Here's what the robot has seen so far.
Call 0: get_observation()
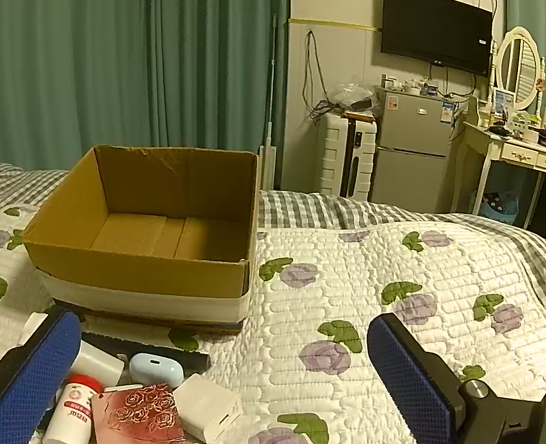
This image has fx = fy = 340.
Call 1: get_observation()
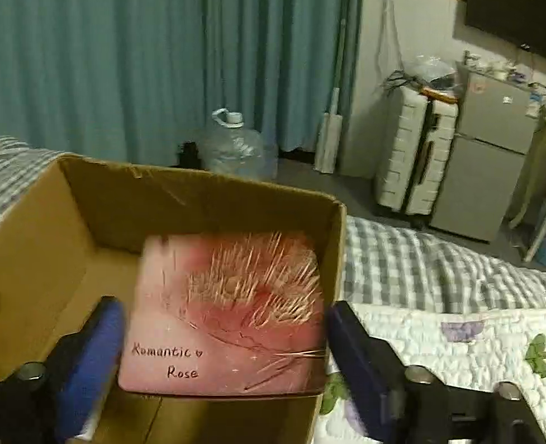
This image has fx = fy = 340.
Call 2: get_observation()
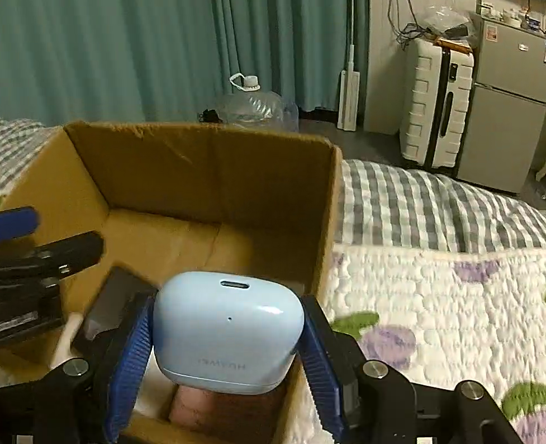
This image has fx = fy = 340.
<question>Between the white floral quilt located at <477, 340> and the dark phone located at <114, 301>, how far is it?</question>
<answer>27.9 cm</answer>
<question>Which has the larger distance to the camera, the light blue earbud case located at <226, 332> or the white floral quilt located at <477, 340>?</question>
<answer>The white floral quilt</answer>
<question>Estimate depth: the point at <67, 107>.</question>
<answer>107.2 cm</answer>
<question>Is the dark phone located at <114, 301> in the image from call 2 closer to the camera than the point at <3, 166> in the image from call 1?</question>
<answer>Yes</answer>
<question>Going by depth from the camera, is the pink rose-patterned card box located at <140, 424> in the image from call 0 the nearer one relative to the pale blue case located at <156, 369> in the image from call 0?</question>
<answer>Yes</answer>
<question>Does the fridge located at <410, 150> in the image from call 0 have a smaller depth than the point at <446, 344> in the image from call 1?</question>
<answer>No</answer>
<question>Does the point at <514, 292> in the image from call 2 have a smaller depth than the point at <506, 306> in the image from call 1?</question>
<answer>Yes</answer>
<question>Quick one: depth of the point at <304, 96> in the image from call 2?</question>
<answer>202.0 cm</answer>
